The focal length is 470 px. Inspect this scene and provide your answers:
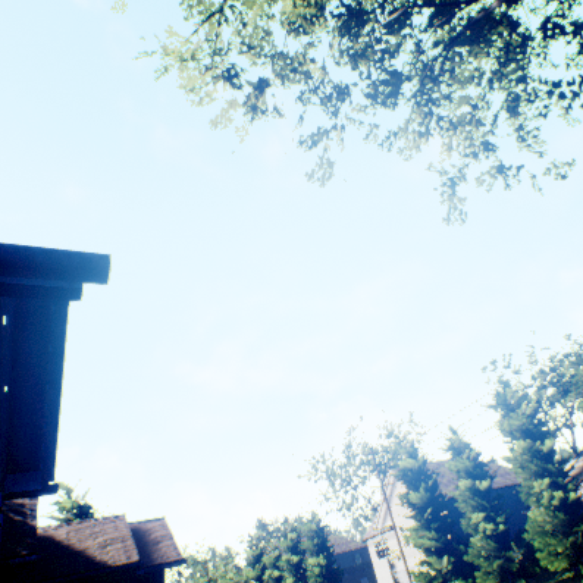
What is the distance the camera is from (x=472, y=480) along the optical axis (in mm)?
29920

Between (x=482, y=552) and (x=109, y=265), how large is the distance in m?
33.3

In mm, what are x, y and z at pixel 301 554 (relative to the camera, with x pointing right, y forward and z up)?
(1343, 50636, -29081)

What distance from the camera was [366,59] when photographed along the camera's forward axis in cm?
1191

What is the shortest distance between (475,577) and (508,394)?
41.8 ft

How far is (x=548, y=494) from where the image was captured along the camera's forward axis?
80.3 feet

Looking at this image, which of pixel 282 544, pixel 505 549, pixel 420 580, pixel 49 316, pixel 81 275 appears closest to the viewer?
pixel 81 275

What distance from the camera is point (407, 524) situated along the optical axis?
1661 inches

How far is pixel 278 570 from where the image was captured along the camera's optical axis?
54.5m

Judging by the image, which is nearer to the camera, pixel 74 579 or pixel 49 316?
pixel 49 316

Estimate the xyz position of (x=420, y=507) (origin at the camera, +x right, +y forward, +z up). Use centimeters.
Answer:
(978, 3376, -1620)

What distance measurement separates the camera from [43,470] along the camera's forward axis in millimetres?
6904

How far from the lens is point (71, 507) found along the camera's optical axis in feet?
111

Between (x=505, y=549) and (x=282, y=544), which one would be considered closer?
(x=505, y=549)

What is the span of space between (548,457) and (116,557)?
22846mm

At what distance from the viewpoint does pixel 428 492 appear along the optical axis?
33.6 m

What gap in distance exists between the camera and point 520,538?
27.8 m

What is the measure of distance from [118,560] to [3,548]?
592 cm

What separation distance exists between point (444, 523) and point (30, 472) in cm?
3340

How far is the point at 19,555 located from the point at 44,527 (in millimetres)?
8080

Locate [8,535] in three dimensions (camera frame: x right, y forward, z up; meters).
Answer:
(-7.56, 13.08, -6.61)

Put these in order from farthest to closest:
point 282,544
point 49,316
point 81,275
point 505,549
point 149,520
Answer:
point 282,544
point 505,549
point 149,520
point 49,316
point 81,275

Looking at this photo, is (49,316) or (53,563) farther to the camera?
(53,563)
